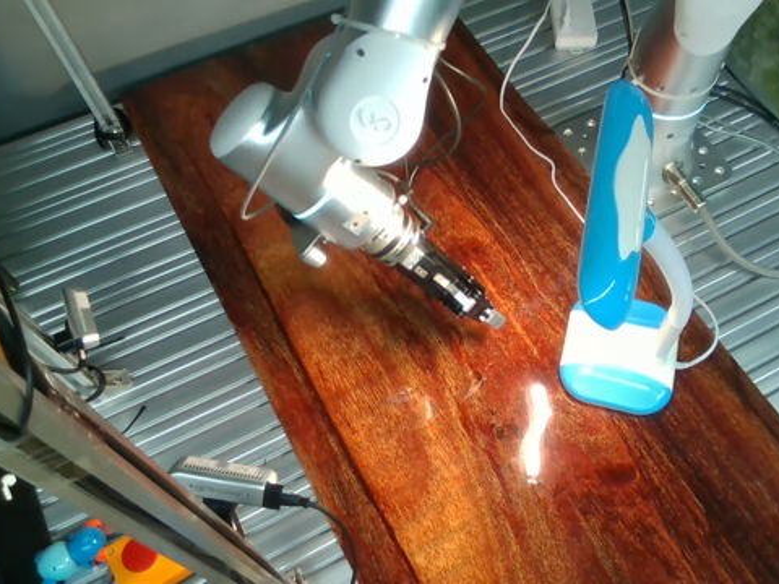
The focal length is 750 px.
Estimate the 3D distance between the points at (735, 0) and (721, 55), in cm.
10.2
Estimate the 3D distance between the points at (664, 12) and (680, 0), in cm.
5.8
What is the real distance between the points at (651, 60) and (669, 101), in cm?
6.7
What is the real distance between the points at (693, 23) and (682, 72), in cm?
9.0
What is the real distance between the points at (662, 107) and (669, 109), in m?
0.009
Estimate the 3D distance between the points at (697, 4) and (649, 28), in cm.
11.6
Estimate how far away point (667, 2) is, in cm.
92.9
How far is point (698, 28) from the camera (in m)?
0.921
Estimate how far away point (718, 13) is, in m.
0.902
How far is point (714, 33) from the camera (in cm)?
93.4
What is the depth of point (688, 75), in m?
1.000
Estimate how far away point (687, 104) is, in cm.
105.0
